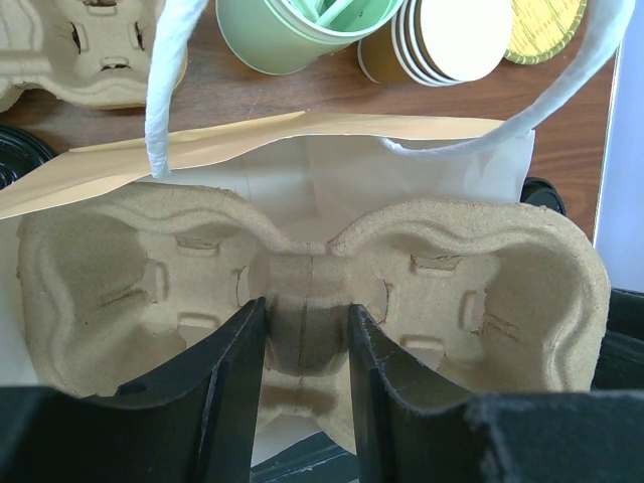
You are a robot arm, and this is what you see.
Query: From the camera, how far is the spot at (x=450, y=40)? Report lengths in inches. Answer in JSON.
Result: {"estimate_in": 11.7}
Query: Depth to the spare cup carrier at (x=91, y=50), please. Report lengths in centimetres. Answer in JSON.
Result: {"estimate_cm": 30.0}
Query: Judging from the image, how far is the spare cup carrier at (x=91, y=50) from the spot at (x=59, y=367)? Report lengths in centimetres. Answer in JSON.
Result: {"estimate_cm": 26.1}
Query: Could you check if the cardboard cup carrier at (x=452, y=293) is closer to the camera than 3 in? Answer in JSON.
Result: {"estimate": false}
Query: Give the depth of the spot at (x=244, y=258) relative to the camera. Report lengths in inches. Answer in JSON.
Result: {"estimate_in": 7.0}
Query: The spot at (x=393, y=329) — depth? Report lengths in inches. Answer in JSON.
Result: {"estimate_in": 7.2}
